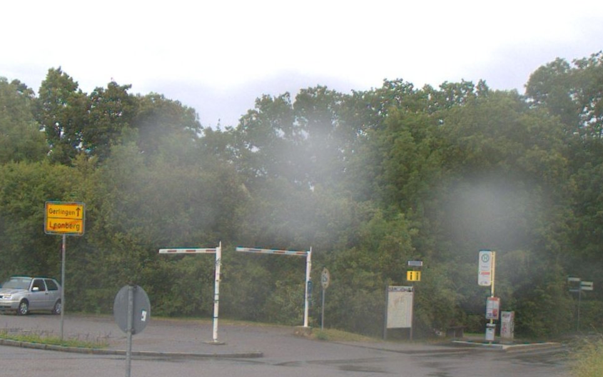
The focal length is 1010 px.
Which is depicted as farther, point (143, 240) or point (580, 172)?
point (580, 172)

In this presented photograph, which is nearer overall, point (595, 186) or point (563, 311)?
point (563, 311)

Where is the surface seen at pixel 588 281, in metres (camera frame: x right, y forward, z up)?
(20.27, 73.33, -6.29)

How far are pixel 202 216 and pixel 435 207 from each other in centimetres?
2267

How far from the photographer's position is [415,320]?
40754mm

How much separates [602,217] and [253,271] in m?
44.3

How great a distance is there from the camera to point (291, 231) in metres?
40.9

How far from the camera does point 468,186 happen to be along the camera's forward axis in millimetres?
61500

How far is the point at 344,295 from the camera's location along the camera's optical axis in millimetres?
39228

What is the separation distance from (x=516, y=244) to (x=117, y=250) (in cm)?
2771

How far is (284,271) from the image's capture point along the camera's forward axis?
4112cm

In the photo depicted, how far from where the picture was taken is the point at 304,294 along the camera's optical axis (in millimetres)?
38725

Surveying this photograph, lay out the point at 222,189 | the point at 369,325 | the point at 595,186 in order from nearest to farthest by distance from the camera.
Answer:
the point at 369,325 → the point at 222,189 → the point at 595,186

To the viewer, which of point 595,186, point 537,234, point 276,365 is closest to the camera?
point 276,365

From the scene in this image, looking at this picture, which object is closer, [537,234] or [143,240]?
[143,240]

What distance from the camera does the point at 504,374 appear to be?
21581mm

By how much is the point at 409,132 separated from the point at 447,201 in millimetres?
10608

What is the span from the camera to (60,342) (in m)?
21.2

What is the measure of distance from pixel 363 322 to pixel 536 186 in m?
24.7

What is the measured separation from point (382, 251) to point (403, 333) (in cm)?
324

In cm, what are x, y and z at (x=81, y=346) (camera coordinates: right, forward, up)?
(-469, 2115, -320)

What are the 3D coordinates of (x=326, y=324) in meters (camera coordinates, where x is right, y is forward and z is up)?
(0.87, 35.97, -4.61)

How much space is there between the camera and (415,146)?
59.0 m
